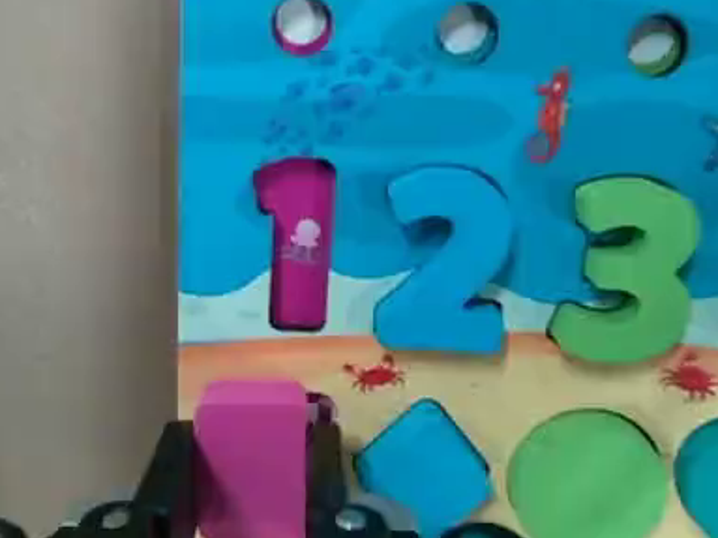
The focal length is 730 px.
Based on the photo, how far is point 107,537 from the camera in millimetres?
104

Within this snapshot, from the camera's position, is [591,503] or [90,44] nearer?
[90,44]

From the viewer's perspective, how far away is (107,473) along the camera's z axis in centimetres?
17.9

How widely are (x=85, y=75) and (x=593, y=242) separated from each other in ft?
0.373

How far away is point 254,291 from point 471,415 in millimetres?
57

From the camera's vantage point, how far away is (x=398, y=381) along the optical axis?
0.165 metres

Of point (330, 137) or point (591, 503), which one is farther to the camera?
point (591, 503)

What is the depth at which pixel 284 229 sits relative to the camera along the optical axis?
154 mm

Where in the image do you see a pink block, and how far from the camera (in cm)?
(252,460), 14.0 cm

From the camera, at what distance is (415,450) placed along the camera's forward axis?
0.168 meters

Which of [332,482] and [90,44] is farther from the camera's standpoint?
[90,44]

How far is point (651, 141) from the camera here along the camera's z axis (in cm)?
15.1

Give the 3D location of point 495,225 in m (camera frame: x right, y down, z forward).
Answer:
(0.028, -0.009, 0.152)

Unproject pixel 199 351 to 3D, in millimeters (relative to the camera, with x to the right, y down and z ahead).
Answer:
(-36, 18, 161)

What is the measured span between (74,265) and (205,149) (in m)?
0.044

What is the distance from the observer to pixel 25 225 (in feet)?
0.523

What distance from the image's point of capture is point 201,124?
0.146m

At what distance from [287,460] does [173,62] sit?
8.5 cm
